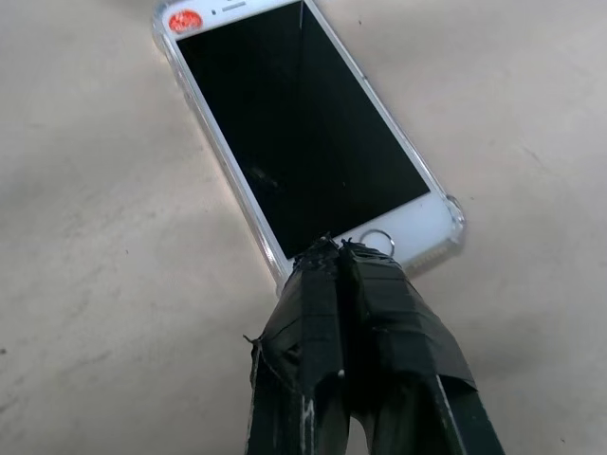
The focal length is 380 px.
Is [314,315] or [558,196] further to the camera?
[558,196]

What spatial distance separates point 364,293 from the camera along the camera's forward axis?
0.068m

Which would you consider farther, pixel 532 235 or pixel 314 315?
pixel 532 235

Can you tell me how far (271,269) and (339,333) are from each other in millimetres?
56

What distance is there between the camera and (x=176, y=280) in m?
0.113

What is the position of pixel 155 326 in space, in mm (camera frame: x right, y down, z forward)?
(-42, 29, 108)

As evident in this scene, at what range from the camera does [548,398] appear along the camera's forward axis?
4.17 inches

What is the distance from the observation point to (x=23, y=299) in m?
0.108

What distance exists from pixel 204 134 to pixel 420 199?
7.7cm

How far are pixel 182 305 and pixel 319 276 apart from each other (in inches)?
2.14

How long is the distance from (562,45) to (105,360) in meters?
0.208

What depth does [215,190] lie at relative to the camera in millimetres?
123

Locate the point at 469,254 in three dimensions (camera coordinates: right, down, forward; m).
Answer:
(0.055, 0.009, 0.120)

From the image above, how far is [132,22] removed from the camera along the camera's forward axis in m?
0.144

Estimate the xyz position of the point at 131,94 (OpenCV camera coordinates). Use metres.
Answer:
(-0.060, -0.048, 0.134)

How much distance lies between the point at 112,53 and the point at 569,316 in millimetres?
182

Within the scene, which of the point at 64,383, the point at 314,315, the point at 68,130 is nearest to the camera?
the point at 314,315

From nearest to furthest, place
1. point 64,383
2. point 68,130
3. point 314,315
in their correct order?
point 314,315 → point 64,383 → point 68,130

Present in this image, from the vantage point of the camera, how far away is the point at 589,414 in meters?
0.105

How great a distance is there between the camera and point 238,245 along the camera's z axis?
118 millimetres

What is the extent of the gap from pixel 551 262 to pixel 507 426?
0.178 ft

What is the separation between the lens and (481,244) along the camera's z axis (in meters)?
0.122

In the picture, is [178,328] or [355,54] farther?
[355,54]
